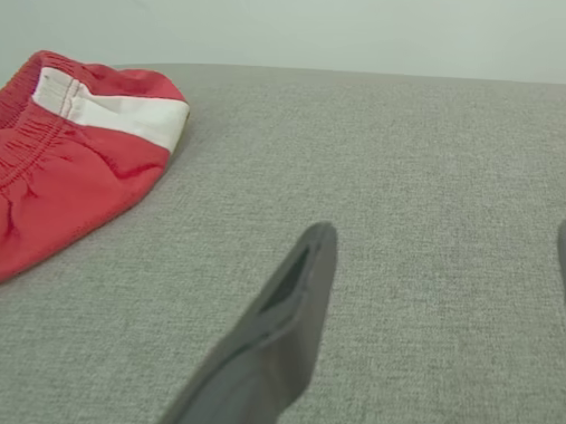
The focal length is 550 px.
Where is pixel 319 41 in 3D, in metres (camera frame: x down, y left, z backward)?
(-0.200, -0.045, -0.655)

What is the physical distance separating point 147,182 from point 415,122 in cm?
17.0

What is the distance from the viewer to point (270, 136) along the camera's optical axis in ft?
1.20

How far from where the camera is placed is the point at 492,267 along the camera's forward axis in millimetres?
235

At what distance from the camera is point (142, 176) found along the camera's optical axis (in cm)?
32.3

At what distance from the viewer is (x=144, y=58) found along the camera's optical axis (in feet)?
2.39

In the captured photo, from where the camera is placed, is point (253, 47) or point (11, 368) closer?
point (11, 368)

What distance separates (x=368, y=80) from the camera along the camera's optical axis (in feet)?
1.49

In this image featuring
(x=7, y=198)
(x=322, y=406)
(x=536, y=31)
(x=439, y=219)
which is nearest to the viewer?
(x=322, y=406)

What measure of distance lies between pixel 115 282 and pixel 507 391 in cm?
17.6

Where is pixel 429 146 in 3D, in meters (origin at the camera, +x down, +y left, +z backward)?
(-0.041, -0.090, -0.329)

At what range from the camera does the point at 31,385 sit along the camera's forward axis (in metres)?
0.23

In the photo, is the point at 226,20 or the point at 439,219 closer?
the point at 439,219

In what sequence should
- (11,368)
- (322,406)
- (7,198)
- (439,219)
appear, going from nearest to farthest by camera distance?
(322,406) < (11,368) < (439,219) < (7,198)

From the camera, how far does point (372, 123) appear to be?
367 millimetres

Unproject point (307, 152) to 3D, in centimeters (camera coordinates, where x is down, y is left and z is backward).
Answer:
(-3.6, -1.6, -34.1)

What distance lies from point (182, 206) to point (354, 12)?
16.19 inches

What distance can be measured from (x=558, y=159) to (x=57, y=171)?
0.901ft

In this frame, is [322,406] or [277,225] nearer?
[322,406]

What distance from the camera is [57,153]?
0.32 metres

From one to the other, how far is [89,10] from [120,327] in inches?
22.41

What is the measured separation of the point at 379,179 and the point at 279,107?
0.13m

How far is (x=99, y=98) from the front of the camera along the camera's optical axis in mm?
339
